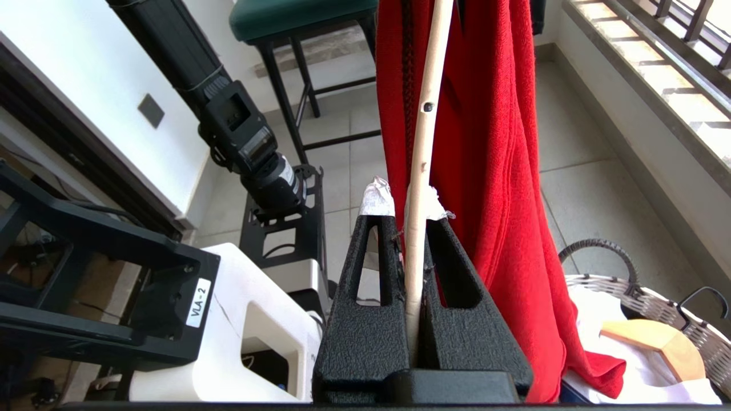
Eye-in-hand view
Is point [545, 87] further away from the camera than the basket at [657, 297]? Answer yes or no.
Answer:
yes
i need the depth for point [151, 224]
Tell me briefly.
Answer:
Roughly 129.5cm.
Tell me the distance between the camera and point [321, 123]. Answer in a sentence.
Answer:
I'd estimate 162.4cm.
is point [130, 180] more distant from the lens than point [34, 87]
Answer yes or no.
Answer:
yes
From where this photo was taken, how far away is point [56, 56]? Tell me briefly.
Answer:
Roughly 95.3cm from the viewpoint.
Tell me the distance from the viewpoint to point [706, 177]. Answer in a sentence.
Answer:
Its depth is about 76.1cm.
What is the true 3D distance from point [130, 180] to the basket at [657, 297]? Answer in a sentence.
Answer:
That's roughly 134.0cm.
Say how far point [545, 87] is from point [151, 224]. Answer in a sentence.
Answer:
I get 152.5cm.
